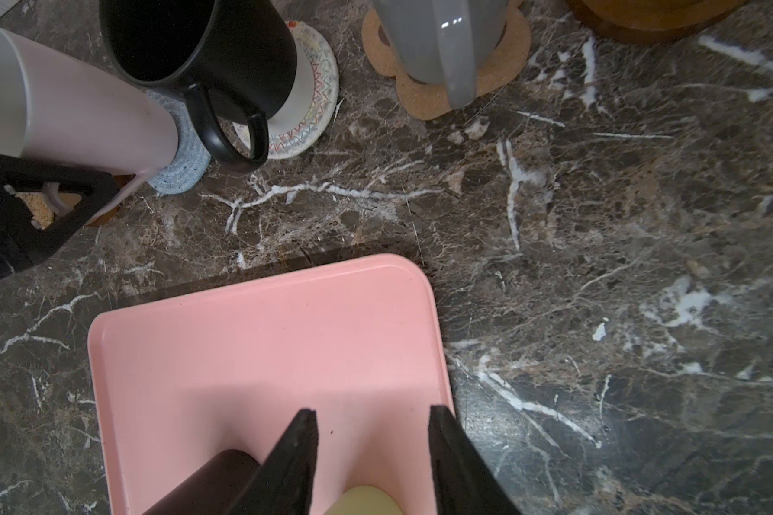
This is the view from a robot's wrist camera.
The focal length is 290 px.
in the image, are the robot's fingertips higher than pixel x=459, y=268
No
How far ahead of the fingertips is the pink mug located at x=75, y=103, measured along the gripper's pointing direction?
~0.156 metres
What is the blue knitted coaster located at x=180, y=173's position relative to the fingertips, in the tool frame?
0.182 metres to the left, 0.029 metres up, 0.224 metres forward
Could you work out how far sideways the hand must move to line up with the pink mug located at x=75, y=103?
0.195 metres to the left
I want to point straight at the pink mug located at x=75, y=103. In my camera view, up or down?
Up
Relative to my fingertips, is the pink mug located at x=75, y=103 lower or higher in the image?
Higher
